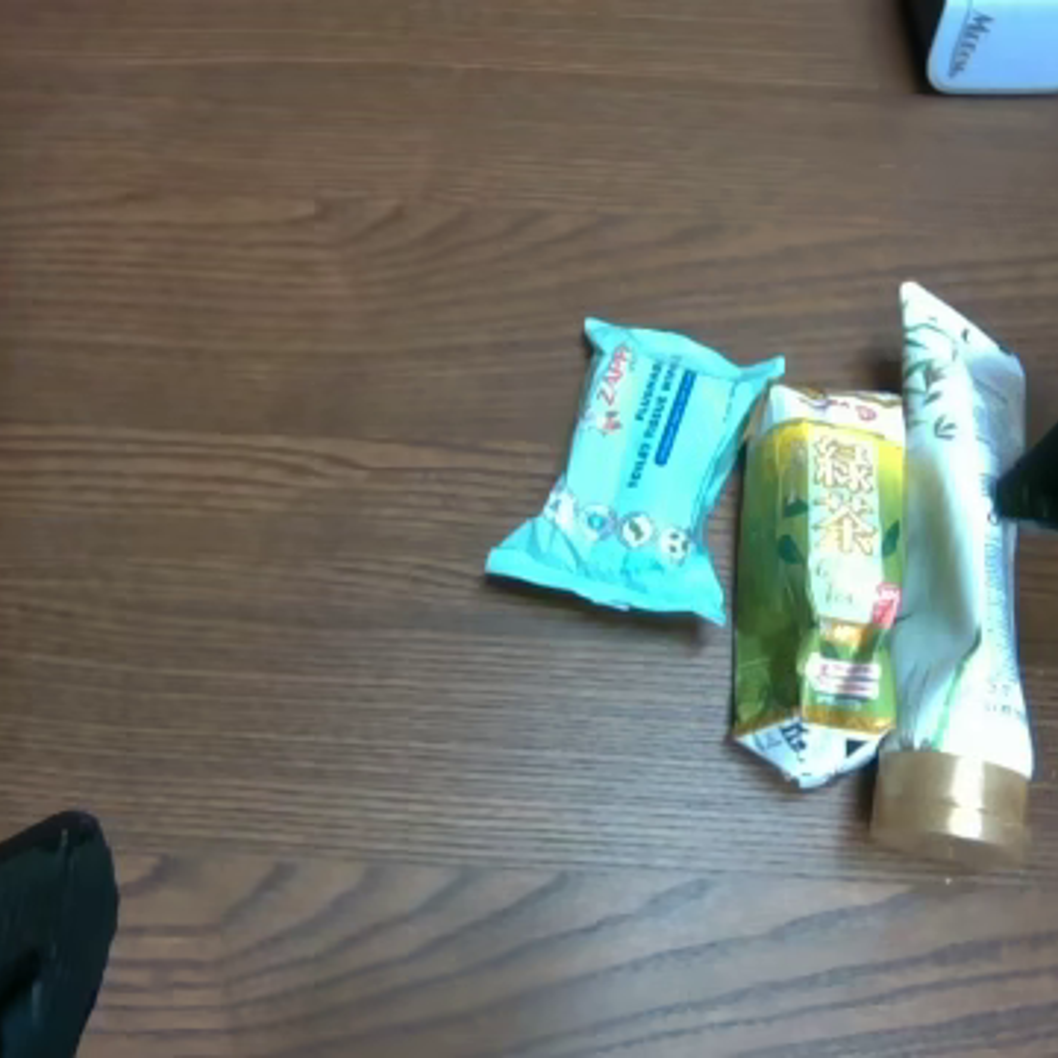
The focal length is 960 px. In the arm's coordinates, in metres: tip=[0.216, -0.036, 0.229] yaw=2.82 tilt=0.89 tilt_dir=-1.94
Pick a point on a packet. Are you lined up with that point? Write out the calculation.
Packet: pixel (612, 545)
Where the gripper would land if lowered straight down: (549, 936)
Offset right in the picture ≈ 0.017 m
Offset up in the picture ≈ 0.129 m
Picture right, in the arm's axes = (cos(yaw), sin(yaw)) = (cos(2.82), sin(2.82)) = (-0.949, 0.316)
Picture up, in the arm's axes = (-sin(yaw), cos(yaw)) = (-0.316, -0.949)
Move = offset right × picture right + offset up × picture up = 0.017 × (-0.949, 0.316) + 0.129 × (-0.316, -0.949) = (-0.057, -0.117) m
New position = tip + move = (0.216, -0.036) + (-0.057, -0.117) = (0.159, -0.153) m
Distance to move = √((-0.057)² + (-0.117)²) = 0.130 m
Lined up (within 0.02 m)? 0.130 ≥ 0.02, so no
